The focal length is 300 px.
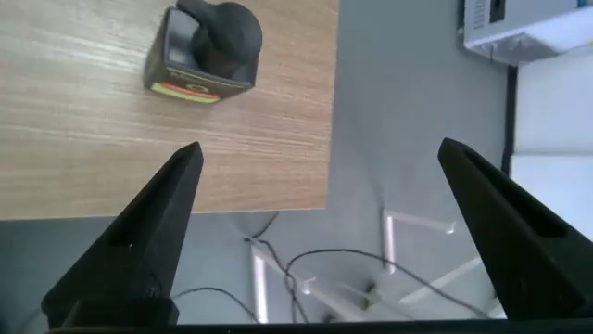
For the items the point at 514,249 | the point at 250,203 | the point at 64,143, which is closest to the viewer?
the point at 514,249

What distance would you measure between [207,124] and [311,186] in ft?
0.481

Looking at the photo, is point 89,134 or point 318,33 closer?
point 89,134

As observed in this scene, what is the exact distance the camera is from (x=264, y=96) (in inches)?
13.05

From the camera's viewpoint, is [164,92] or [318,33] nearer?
[164,92]

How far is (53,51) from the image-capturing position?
0.759ft

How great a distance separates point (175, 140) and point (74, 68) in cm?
9.5

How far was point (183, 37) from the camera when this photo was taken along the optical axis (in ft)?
0.606

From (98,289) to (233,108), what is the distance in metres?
0.266

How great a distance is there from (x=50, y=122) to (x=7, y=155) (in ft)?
0.118

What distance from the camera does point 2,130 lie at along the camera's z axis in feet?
0.722

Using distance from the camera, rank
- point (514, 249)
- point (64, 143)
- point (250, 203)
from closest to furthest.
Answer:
point (514, 249), point (64, 143), point (250, 203)

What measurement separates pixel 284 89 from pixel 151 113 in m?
0.144

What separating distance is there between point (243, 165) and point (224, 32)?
0.181 metres

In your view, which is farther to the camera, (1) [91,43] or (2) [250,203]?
(2) [250,203]

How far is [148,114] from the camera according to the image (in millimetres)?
272

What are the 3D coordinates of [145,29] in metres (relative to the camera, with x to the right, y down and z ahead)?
(-0.133, -0.119, 0.264)

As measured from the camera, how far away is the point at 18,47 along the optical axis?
0.220 metres

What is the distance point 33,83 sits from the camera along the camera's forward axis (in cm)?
22.7

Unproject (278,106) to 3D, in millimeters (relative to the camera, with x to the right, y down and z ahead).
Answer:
(-20, -66, 342)

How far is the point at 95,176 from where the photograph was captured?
0.254m

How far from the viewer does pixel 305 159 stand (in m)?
0.367

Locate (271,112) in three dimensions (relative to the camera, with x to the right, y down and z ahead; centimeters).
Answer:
(-2.7, -5.8, 33.8)
